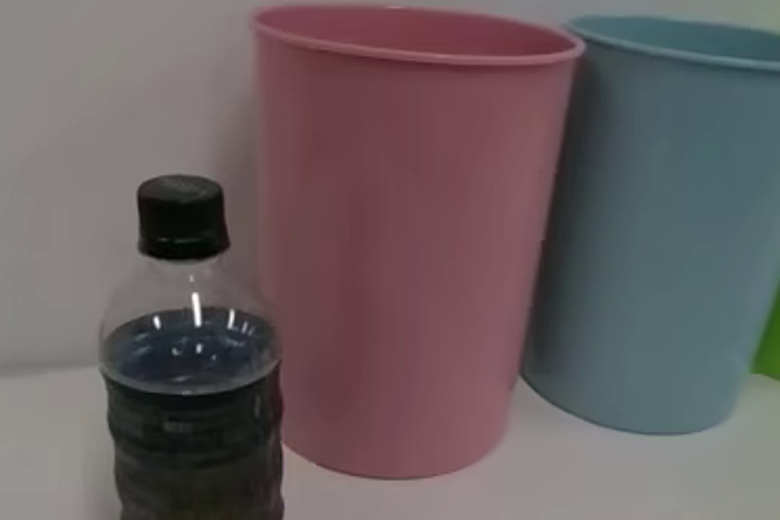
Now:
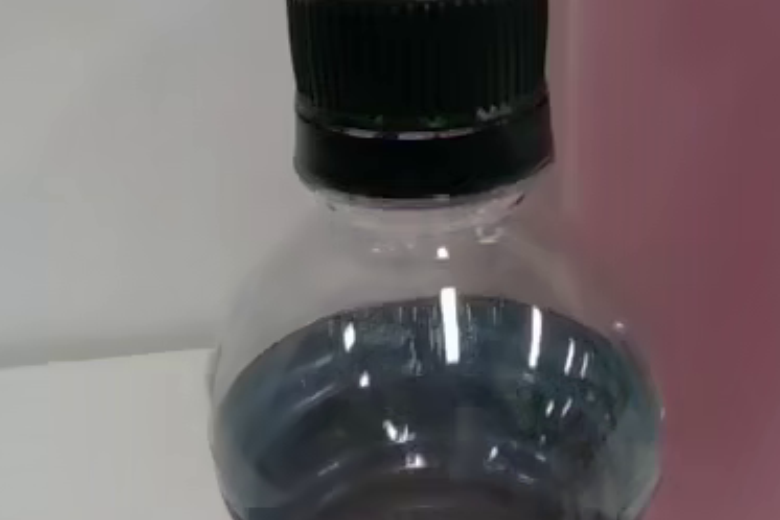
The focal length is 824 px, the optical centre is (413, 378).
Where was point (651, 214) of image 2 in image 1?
[299, 276]
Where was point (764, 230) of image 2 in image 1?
[346, 283]
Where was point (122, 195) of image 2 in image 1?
out of view
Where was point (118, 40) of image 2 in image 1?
out of view
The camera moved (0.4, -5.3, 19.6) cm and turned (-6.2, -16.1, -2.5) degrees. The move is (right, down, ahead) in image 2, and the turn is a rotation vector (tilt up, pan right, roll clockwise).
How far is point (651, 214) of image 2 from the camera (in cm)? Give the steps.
In image 1: (299, 276)
Lens distortion: small
Corrected for the turn = (299, 276) rotated by (6.2, 16.1, 2.5) degrees = (539, 183)
Parallax in x = 539 - 651 = -112 px
Pixels from centre = 539 - 413 = 126 px
Depth = (focal length * move right - pixels from centre * move ahead) / parallax = (824 * 0.4 - 126 * 19.6) / (-112) = (329.6 - 2469.6) / (-112) = -2140 / (-112) = 19.1 cm
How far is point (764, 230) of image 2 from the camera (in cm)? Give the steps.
In image 1: (346, 283)
Lens distortion: small
Corrected for the turn = (346, 283) rotated by (6.2, 16.1, 2.5) degrees = (587, 190)
Parallax in x = 587 - 764 = -177 px
Pixels from centre = 587 - 413 = 174 px
Depth = (focal length * move right - pixels from centre * move ahead) / parallax = (824 * 0.4 - 174 * 19.6) / (-177) = (329.6 - 3410.4) / (-177) = -3080.8 / (-177) = 17.4 cm
